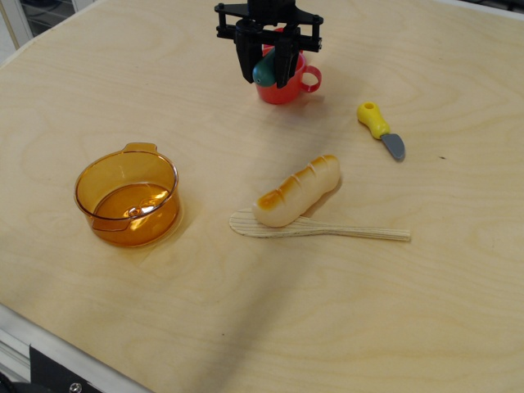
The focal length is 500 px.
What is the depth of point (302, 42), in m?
0.442
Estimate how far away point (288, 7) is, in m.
0.450
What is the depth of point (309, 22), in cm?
42.5
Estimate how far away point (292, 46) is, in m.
0.444
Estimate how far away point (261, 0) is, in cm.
42.5
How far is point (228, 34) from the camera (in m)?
0.468
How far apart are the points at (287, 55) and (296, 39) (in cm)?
1.5
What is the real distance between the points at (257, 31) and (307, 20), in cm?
5.2
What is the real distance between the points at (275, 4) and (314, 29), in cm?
4.0
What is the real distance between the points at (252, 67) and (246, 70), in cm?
0.8
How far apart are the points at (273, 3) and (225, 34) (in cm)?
6.5
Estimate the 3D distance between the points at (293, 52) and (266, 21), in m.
0.037
